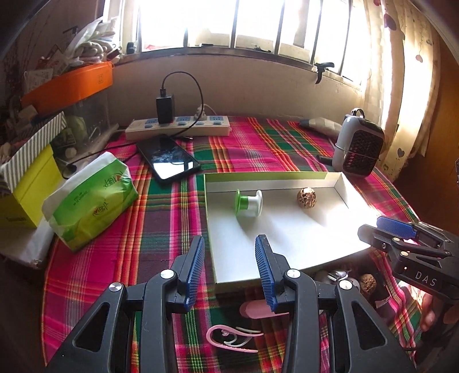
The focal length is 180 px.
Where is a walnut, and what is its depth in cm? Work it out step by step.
Location: (306, 196)
Edge pixels: (306, 187), (306, 208)
Size in pixels = 208 - 187 = 21 px
Actual size ≈ 3.0 cm
Depth = focal length × actual size / size in pixels = 180 × 3.0 / 21 = 25.7 cm
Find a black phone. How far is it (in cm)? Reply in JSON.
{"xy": [171, 163], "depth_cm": 28.9}
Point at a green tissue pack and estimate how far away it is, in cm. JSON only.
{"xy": [83, 207], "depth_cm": 16.8}
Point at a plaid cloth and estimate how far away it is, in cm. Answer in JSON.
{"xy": [155, 231], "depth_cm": 20.4}
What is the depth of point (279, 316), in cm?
14.2
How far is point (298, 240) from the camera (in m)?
0.21
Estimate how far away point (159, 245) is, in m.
0.19
